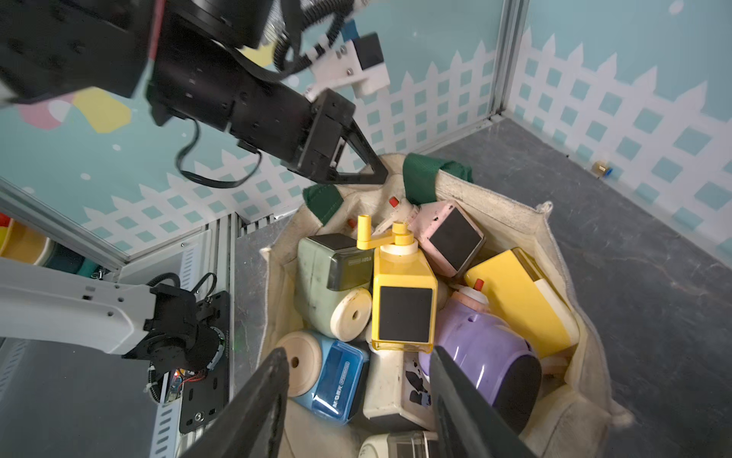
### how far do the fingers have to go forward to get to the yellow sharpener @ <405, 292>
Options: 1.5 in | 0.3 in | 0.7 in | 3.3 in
3.3 in

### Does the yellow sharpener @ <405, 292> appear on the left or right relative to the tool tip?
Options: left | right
right

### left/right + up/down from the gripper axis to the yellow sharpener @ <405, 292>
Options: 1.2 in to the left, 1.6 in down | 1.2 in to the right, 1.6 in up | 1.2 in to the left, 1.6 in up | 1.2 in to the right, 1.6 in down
1.2 in to the right, 1.6 in down

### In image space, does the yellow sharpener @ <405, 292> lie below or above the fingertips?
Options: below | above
above

